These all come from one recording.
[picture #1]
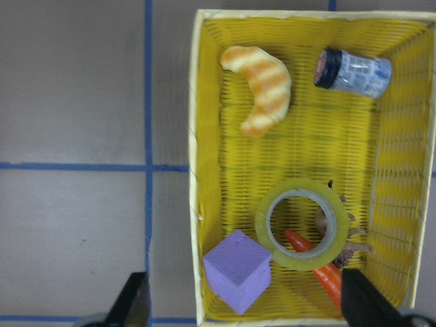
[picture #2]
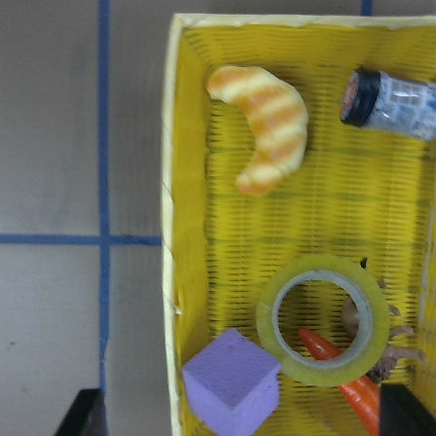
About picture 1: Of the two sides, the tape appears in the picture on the right.
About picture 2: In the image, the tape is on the right.
